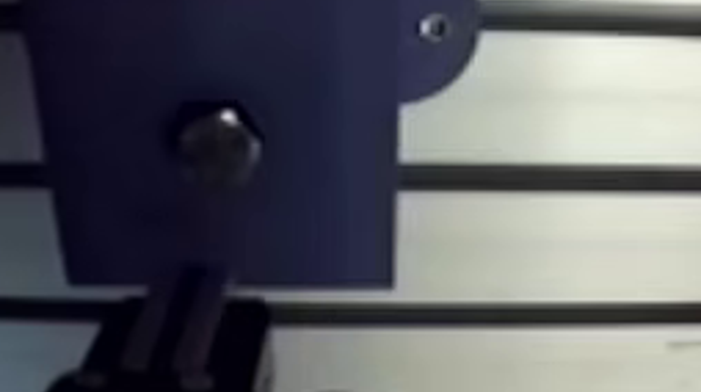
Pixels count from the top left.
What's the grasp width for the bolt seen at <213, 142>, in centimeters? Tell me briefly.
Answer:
The bolt seen at <213, 142> has a width of 1.7 cm.
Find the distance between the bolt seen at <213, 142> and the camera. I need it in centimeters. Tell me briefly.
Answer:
From the viewpoint of this photo, the bolt seen at <213, 142> is 21.1 cm away.
